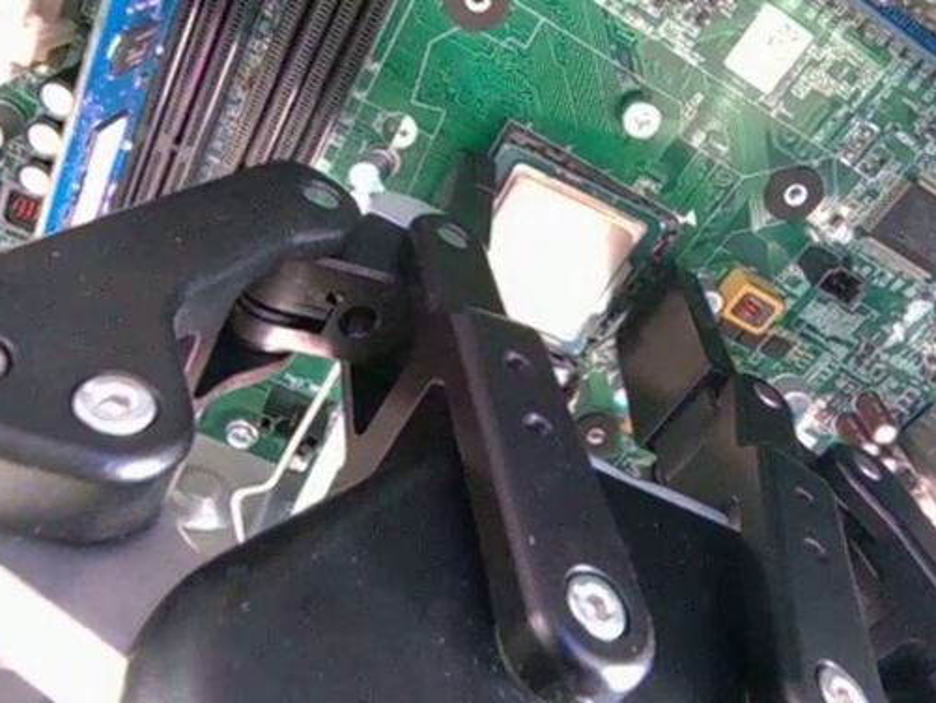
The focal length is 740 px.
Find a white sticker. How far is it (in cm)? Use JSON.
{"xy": [770, 47], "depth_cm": 13.9}
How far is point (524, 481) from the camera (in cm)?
7.4
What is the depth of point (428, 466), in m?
0.08
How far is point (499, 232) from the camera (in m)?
0.15
